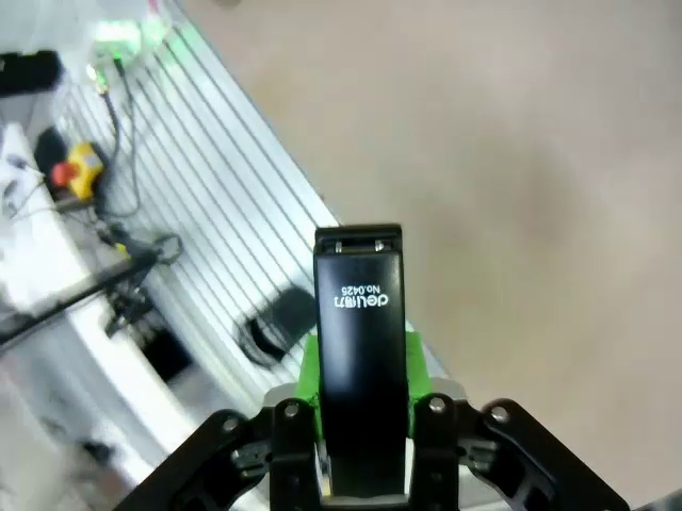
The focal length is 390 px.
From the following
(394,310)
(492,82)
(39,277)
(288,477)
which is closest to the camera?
(288,477)

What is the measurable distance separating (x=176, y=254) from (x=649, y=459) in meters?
0.731

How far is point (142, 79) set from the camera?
1.755 ft

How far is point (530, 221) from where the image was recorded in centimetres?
26.9

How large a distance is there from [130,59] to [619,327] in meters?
0.739

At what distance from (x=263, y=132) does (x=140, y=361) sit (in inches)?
18.12

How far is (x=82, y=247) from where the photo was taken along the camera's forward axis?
0.653 meters

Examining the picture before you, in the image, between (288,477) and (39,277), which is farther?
(39,277)

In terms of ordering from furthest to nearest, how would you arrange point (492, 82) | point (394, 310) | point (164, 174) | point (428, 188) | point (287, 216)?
point (164, 174)
point (287, 216)
point (428, 188)
point (492, 82)
point (394, 310)

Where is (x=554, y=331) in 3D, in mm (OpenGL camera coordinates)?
(178, -57, -288)

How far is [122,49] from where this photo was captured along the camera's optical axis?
48.6cm

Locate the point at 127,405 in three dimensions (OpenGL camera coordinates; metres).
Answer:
(-0.447, -0.297, -0.690)

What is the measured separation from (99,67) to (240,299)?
455mm

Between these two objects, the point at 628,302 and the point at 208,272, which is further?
the point at 208,272

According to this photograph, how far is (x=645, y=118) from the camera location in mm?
205

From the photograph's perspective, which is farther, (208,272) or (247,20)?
(208,272)

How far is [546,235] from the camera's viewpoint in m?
0.267

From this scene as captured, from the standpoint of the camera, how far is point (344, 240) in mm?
118

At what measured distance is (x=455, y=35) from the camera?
243mm

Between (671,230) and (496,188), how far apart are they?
15.1 cm

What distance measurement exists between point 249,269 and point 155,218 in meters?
0.213

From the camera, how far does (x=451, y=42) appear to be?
9.69 inches

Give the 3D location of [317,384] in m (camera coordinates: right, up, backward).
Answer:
(-0.008, -0.039, -0.121)
